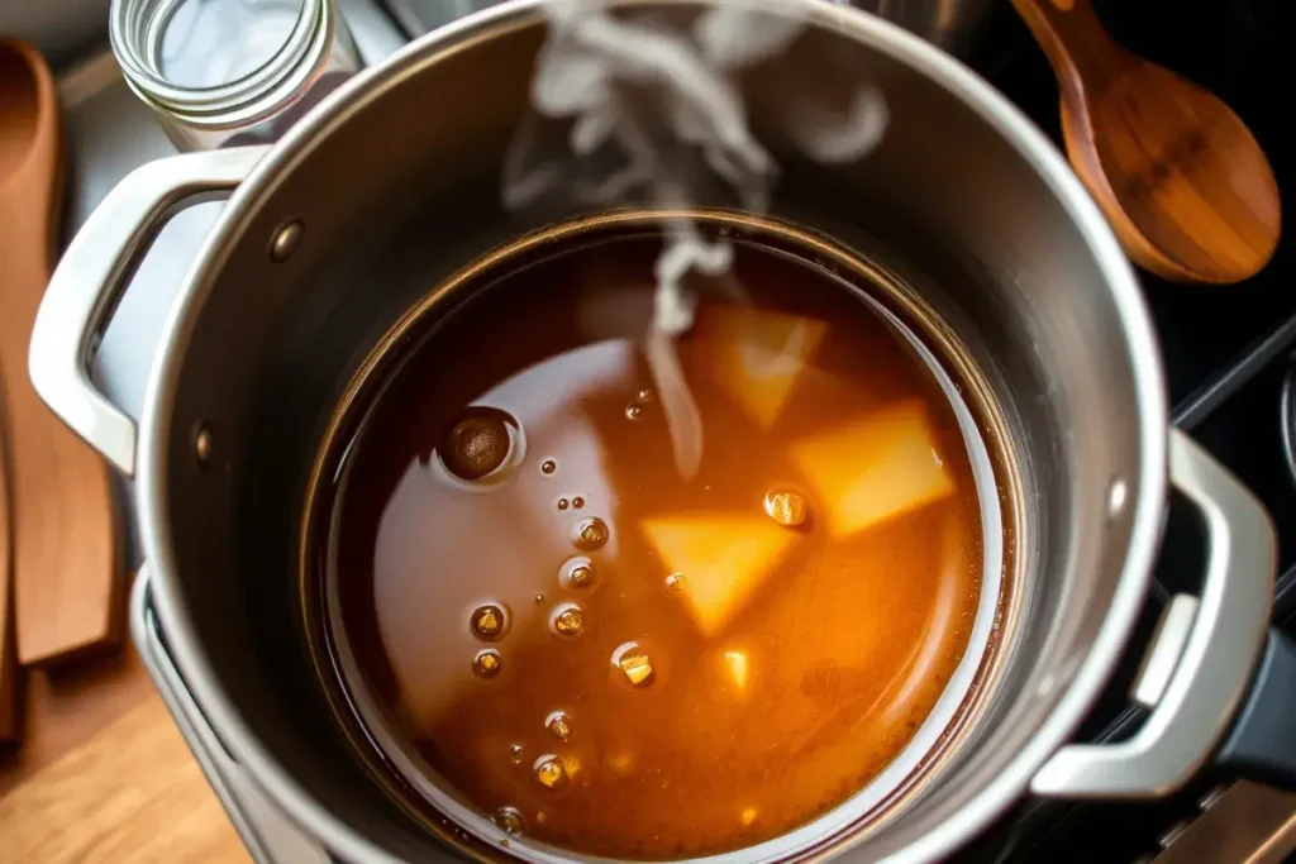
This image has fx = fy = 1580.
Determine the physical width of the bubble on liquid surface at (481, 444).
(A) 0.8 inches
(B) 0.4 inches
A
Pick the farther one: the pot handle at (1189, 649) or the golden potato chunk at (873, 468).
(A) the pot handle
(B) the golden potato chunk
B
Is the breadth of the golden potato chunk at (873, 468) smaller than 0.6 inches?
(A) No
(B) Yes
A
Work out how far the bubble on liquid surface at (481, 444) is from the camera's viewpoint.
(A) 12.2 inches
(B) 17.9 inches
B
How much distance lies between the pot handle at (1189, 649) and the golden potato chunk at (873, 468), point to point?
(A) 5.0 inches
(B) 3.5 inches
A
